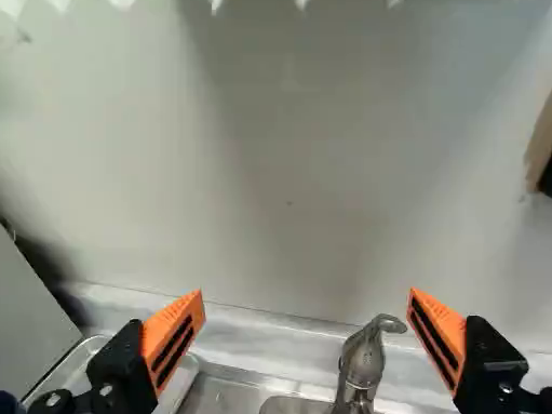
Q: Which lies at a shorter distance from the camera: the spot at pixel x=467, y=272 or the faucet at x=364, y=372?
A: faucet at x=364, y=372
Q: What is the distance between the camera and the spot at pixel x=345, y=290 in centimetres?
A: 35.3
Q: Of the spot at pixel x=280, y=96 and the spot at pixel x=17, y=341, which has the smaller depth?
A: spot at pixel x=280, y=96
Q: Ranking the spot at pixel x=482, y=269 and the spot at pixel x=119, y=187 by distance from the camera, which comes out farther?
A: spot at pixel x=119, y=187
Q: Would the spot at pixel x=466, y=290 be more than 10 centimeters from the camera in this shot?
A: Yes.
